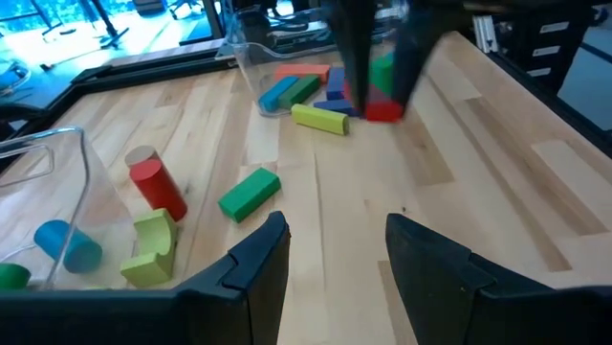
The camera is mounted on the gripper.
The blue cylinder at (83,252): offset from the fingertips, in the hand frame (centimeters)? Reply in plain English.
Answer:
It needs 20.9 cm to the left, 10.0 cm down and 13.3 cm forward.
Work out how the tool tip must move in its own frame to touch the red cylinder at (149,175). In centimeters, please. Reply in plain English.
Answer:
The fingertips will meet the red cylinder at (149,175) after a gripper-frame move of 15.4 cm to the left, 4.0 cm down and 16.4 cm forward.
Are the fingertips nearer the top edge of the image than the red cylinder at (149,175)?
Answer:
No.
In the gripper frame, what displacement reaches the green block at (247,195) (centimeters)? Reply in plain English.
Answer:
The TCP reaches the green block at (247,195) after a tool-frame translation of 7.1 cm to the left, 6.7 cm down and 18.2 cm forward.
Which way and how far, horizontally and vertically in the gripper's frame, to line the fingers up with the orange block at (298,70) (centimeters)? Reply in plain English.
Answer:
The in-plane displacement from the gripper axis to the orange block at (298,70) amounts to 2.8 cm to the left and 4.4 cm up.
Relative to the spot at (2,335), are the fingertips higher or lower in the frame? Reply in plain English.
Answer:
In the frame, the fingertips appear higher than the spot at (2,335).
